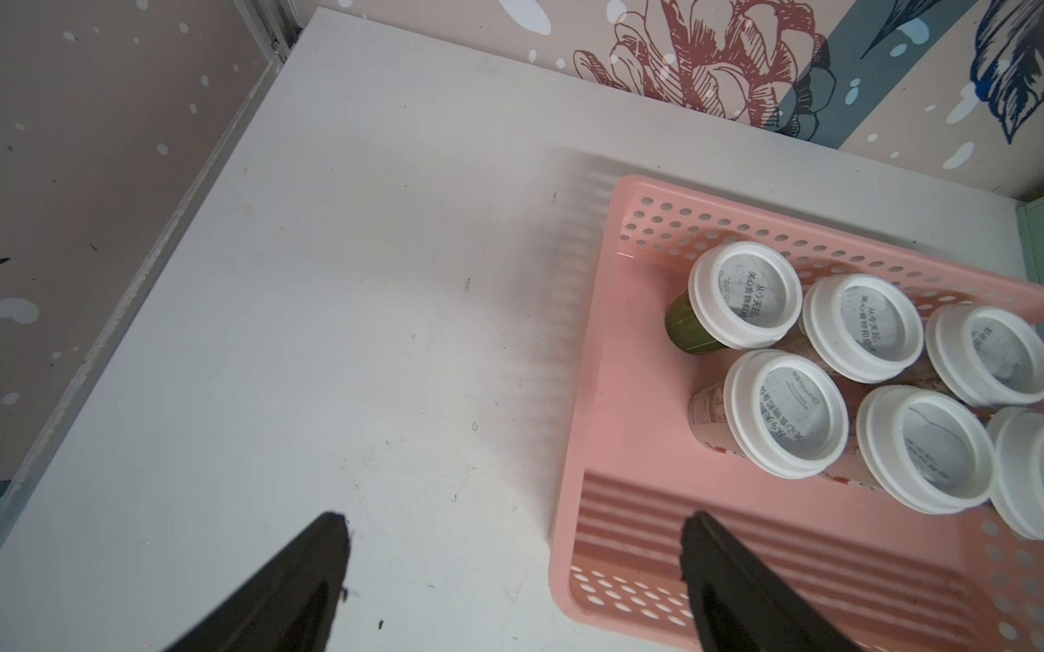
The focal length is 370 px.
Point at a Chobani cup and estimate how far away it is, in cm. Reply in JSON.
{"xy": [737, 308], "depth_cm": 24.7}
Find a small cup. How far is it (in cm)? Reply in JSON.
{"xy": [926, 449], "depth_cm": 22.2}
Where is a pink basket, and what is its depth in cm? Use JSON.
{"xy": [915, 580], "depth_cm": 27.2}
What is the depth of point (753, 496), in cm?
28.0
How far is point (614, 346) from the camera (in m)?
0.305
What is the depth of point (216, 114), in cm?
38.2
